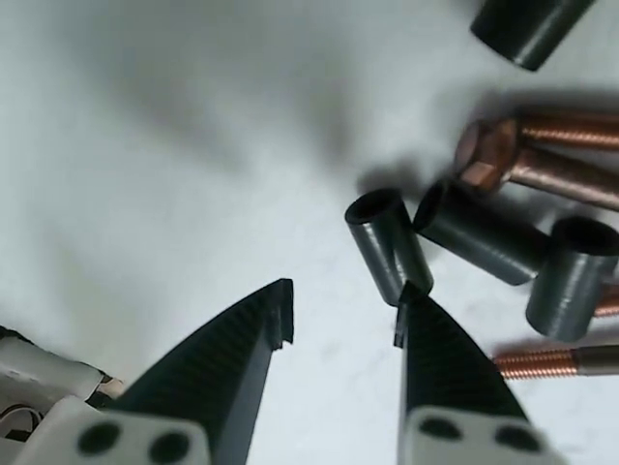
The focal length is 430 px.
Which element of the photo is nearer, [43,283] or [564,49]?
[564,49]

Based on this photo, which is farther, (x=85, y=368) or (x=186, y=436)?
(x=85, y=368)

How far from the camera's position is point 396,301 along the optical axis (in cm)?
13.8

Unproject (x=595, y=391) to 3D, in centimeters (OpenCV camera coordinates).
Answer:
(10.4, 6.0, 16.4)

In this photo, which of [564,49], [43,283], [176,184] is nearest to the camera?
[564,49]

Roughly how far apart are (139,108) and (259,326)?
0.080 m

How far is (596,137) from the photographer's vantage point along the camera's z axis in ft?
0.346

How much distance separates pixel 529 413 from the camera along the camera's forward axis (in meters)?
0.180

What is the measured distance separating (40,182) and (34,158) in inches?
0.41

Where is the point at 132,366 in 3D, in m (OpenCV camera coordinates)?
(-0.095, 0.068, 0.224)

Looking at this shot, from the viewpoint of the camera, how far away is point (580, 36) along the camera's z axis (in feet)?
0.330

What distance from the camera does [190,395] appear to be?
0.085 metres

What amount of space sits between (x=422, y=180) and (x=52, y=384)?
0.668 ft

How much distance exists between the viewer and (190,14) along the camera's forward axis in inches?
4.64

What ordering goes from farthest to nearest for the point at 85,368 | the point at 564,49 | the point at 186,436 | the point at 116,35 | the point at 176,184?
the point at 85,368
the point at 176,184
the point at 116,35
the point at 564,49
the point at 186,436

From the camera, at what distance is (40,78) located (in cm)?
13.8

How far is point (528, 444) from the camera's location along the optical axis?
0.242 ft

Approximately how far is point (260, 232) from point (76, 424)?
9.1 centimetres

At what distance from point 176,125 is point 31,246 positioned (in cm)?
10.0

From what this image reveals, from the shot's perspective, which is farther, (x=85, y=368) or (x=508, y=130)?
(x=85, y=368)

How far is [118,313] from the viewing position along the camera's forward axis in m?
0.201

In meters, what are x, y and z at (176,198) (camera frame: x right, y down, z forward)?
(-0.050, -0.012, 0.155)

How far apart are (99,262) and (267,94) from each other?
0.359ft
